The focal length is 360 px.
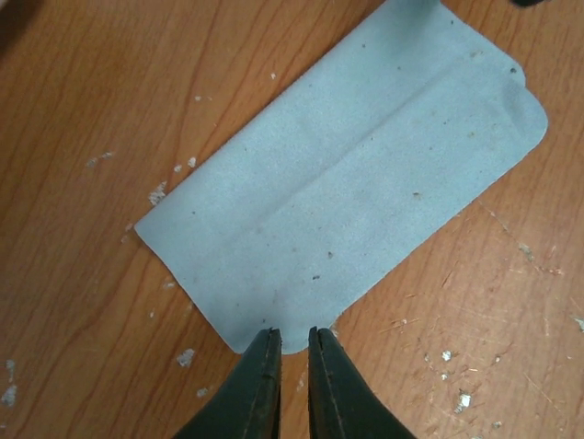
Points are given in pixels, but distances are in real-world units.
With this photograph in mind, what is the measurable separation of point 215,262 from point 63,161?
67 millimetres

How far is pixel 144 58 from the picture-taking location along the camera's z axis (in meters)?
0.134

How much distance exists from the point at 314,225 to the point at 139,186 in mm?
63

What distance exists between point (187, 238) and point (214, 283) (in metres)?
0.018

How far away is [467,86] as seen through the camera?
0.429 feet

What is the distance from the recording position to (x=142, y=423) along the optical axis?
116 mm

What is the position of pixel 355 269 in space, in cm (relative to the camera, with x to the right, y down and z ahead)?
(2.1, 1.7, 12.1)

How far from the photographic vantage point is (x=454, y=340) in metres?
0.119

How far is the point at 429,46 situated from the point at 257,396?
0.131 metres

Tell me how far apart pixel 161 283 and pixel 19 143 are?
0.244 feet

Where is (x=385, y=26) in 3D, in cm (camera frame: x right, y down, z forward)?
(3.5, -7.2, 13.4)

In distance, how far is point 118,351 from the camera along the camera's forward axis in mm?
119

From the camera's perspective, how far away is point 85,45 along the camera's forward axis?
0.442 feet

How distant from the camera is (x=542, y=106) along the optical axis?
130mm

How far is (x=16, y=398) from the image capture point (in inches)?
4.61

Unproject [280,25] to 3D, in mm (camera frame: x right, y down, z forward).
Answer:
(-4, -73, 135)

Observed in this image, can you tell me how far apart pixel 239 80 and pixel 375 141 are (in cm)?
5.4

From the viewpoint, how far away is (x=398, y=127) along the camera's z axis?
0.128 meters
